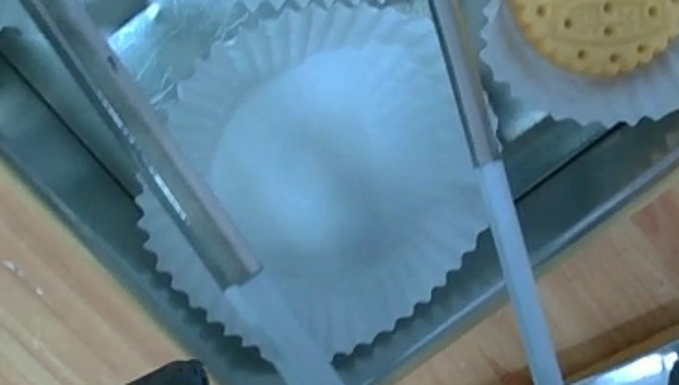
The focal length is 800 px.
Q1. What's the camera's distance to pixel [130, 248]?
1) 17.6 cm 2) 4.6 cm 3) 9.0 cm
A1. 1

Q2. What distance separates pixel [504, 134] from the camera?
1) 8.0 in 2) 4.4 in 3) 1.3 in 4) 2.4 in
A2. 1

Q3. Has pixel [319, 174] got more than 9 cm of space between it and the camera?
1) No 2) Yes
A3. 2

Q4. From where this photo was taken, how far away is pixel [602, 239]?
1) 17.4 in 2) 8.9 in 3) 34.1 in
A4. 2

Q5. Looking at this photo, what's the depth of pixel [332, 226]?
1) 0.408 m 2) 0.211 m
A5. 2

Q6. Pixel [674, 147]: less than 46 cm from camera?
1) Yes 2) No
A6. 1

